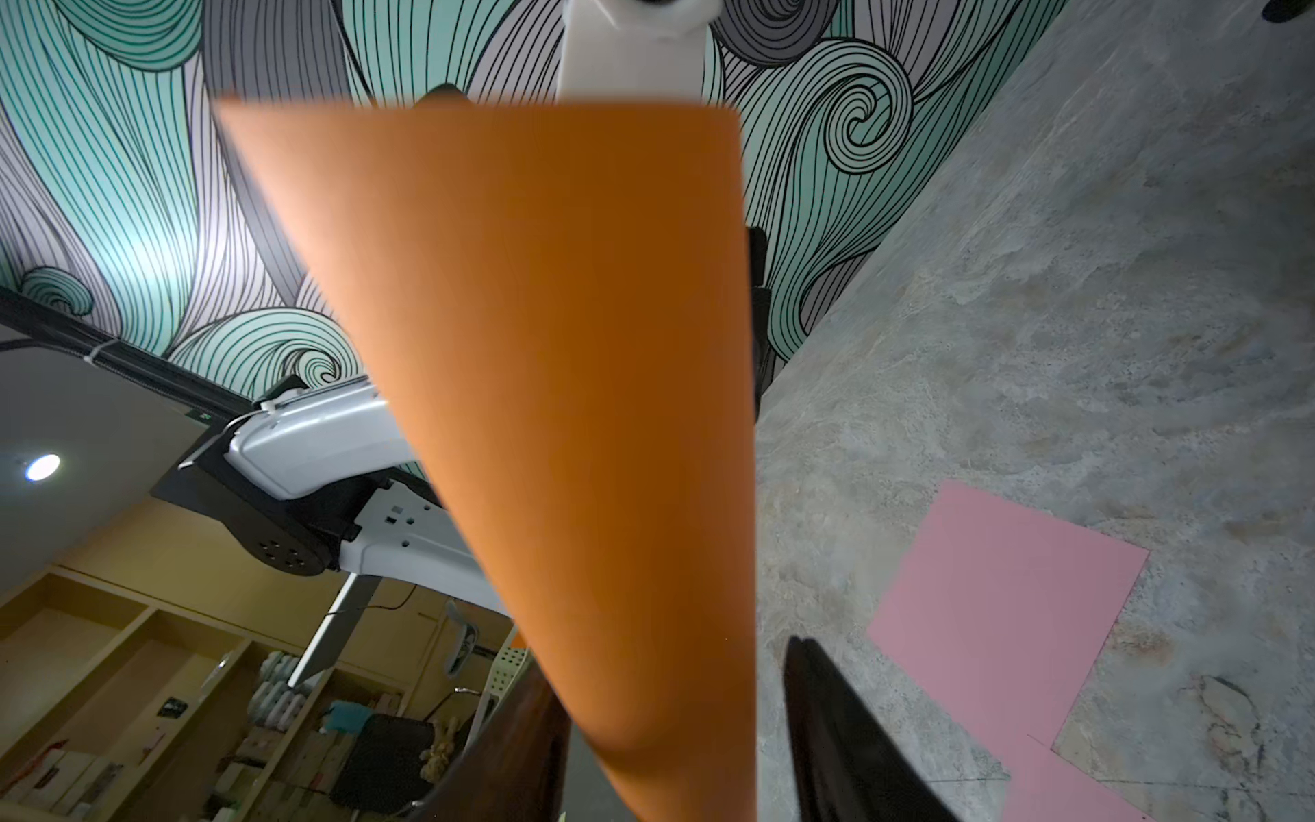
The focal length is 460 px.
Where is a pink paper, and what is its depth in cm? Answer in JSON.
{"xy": [1002, 603], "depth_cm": 26.0}
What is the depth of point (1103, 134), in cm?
34.7
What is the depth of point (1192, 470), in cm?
21.4
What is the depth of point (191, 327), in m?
0.642
